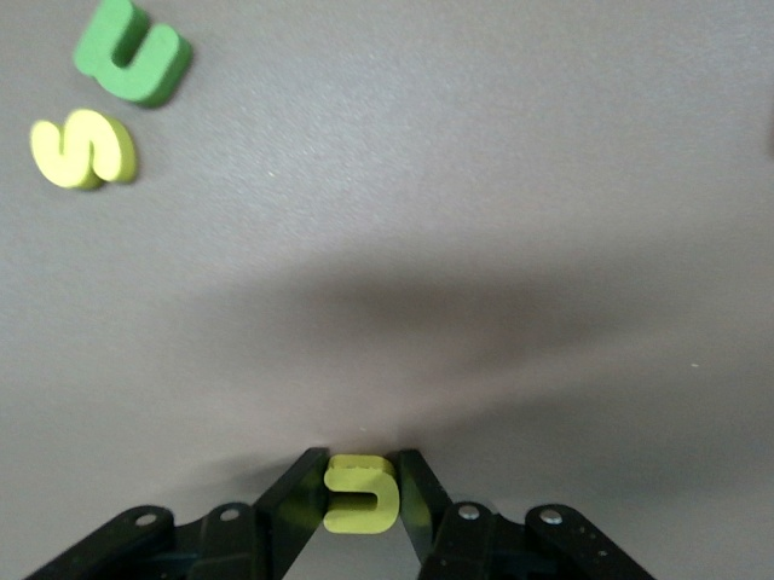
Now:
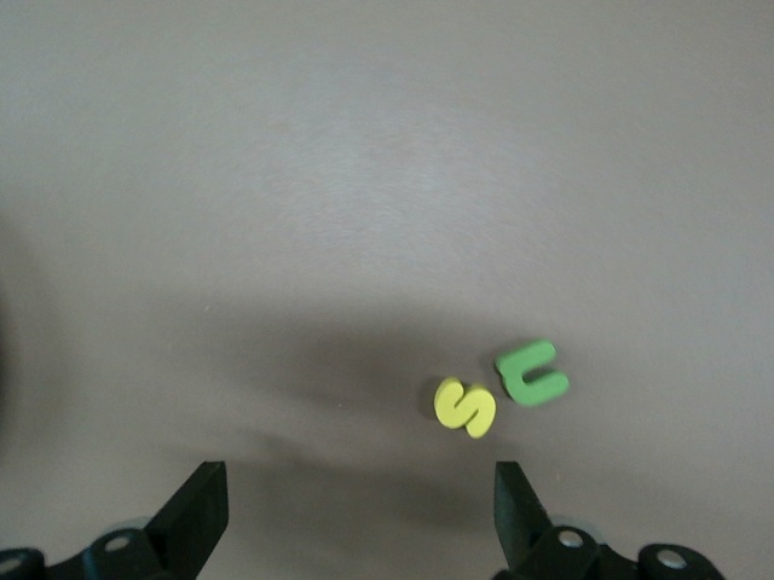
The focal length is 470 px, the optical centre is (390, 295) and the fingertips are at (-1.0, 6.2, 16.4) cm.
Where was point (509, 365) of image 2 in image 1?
[87, 54]
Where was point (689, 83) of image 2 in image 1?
out of view
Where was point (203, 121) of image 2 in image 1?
out of view
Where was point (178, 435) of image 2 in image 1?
out of view
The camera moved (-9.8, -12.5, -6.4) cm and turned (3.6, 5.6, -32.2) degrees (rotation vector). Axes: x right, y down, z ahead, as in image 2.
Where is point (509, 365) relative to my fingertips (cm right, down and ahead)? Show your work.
Same point in image 1: (87, 54)
Lens distortion: small
Corrected for the turn = (87, 54) rotated by (-3.6, -5.6, 32.2) degrees = (209, -59)
Shift in y = -59 - 365 = -424 px
Pixels from centre = -59 - 295 = -354 px
Depth = (focal length × move down - pixels from centre × move ahead) / shift = (470 × (-12.5) - (-354) × (-6.4)) / (-424) = (-5875 - 2265.6) / (-424) = -8140.6 / (-424) = 19.2 cm
Right of the camera = (x - centre x) × depth / focal length = (509 - 390) × 19.2 / 470 = 4.9 cm
Down from the camera = (y - centre y) × depth / focal length = (365 - 295) × 19.2 / 470 = 2.9 cm
Offset = (right, down, depth) - fingertips = (4.9, 2.9, 19.2) - (-1.0, 6.2, 16.4) = (5.9, -3.3, 2.8) cm
Between the fingers? no
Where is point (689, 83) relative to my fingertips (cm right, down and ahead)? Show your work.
Same point in image 1: out of view, so can't triangulate
Estimated depth ≈ 19.0 cm
Right of the camera ≈ 12.2 cm
Down from the camera ≈ -8.7 cm
Offset = (right, down, depth) - fingertips = (12.2, -8.7, 19.0) - (-1.0, 6.2, 16.4) = (13.2, -14.9, 2.6) cm
Between the fingers? no
